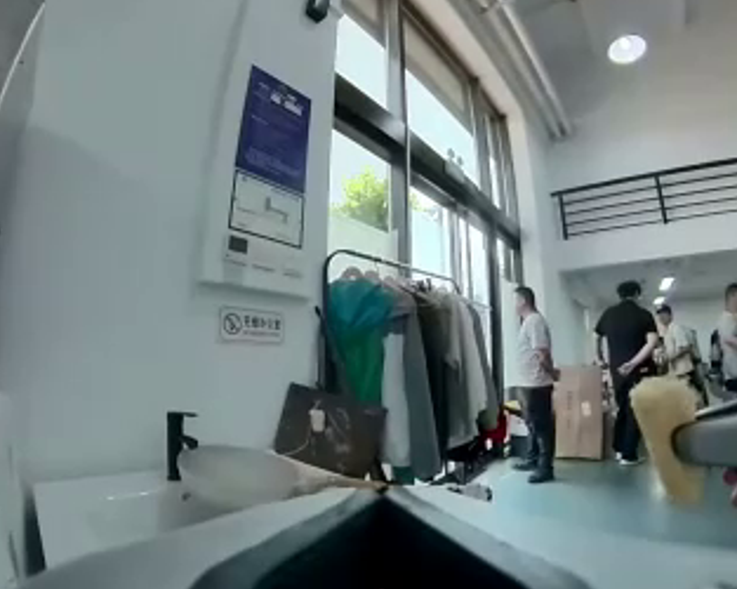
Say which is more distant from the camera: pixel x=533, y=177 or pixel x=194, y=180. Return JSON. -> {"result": "pixel x=533, y=177"}
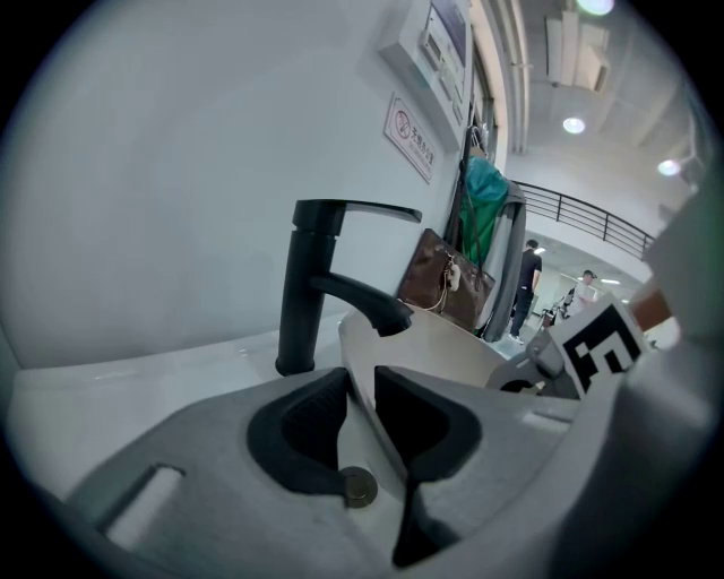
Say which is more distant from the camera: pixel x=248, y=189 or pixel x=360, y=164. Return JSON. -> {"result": "pixel x=360, y=164"}
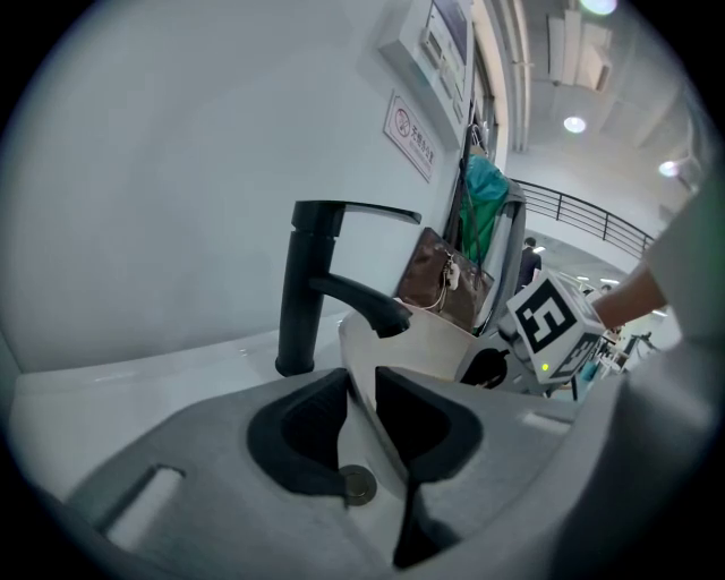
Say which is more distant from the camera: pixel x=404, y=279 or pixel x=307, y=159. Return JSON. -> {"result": "pixel x=404, y=279"}
